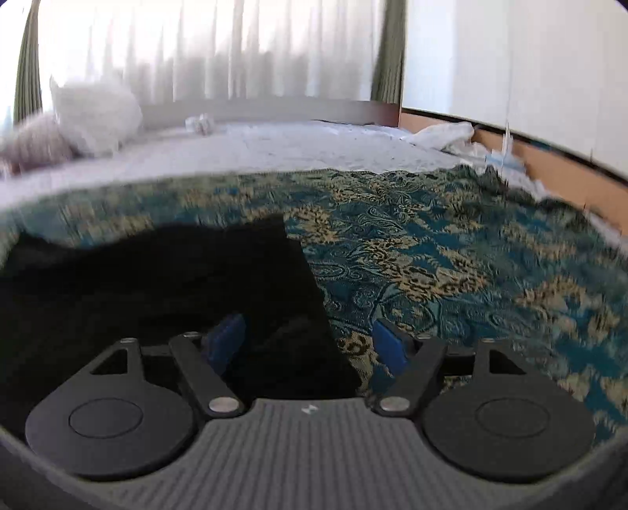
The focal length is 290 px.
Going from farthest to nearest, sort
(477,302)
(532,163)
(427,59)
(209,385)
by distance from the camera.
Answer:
(427,59)
(532,163)
(477,302)
(209,385)

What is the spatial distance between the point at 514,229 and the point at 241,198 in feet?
1.341

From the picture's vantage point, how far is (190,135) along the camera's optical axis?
104.1 centimetres

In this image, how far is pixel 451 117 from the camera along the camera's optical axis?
112.1 centimetres

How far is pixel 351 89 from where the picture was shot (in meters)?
1.540

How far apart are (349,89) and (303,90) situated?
0.279 metres

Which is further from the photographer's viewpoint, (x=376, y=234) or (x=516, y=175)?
(x=516, y=175)

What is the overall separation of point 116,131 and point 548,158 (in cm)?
152.7

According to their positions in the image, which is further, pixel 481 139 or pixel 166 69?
pixel 166 69

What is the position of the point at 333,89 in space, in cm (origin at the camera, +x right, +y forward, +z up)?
(13.1, 152.2, 92.9)

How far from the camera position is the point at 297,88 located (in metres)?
1.478

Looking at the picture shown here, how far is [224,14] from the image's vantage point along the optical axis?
116.3cm

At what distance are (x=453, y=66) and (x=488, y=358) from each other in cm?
138.1

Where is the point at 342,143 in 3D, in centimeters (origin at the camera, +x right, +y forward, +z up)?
(9.8, 87.1, 33.0)

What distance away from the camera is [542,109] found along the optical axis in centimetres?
64.0

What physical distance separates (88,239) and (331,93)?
5.190 feet

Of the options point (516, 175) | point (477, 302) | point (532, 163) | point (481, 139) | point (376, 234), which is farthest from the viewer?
point (481, 139)

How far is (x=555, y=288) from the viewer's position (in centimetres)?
22.8

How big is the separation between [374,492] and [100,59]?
1.949m

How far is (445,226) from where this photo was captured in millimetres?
357

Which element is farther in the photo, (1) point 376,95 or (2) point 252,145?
(1) point 376,95

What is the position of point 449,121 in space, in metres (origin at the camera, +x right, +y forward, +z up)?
(0.637, 1.143, 0.589)

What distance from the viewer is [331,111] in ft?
5.176
